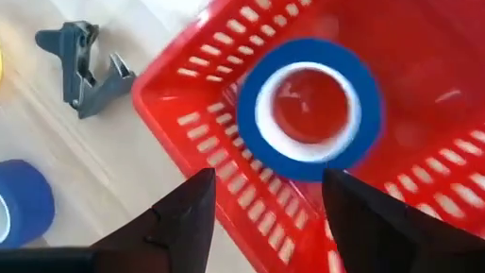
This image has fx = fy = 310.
(1) Does the white core seen at (x=309, y=111) appear on the left or right relative to the tool tip?
Solution: right
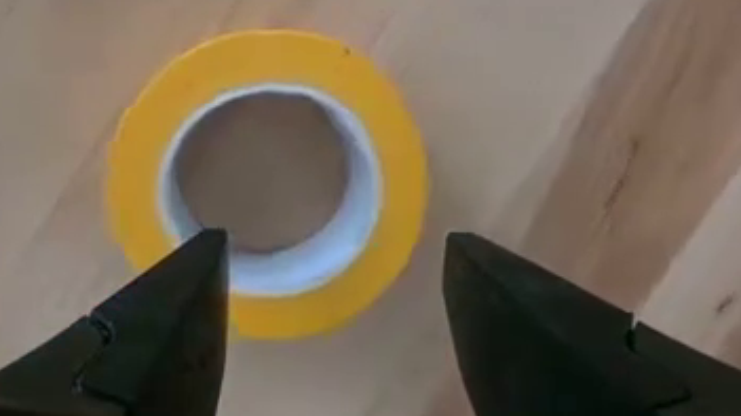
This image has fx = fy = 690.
(2) Does the yellow tape roll seen at (x=269, y=182) appear on the left or right relative to the tool tip?
Solution: left
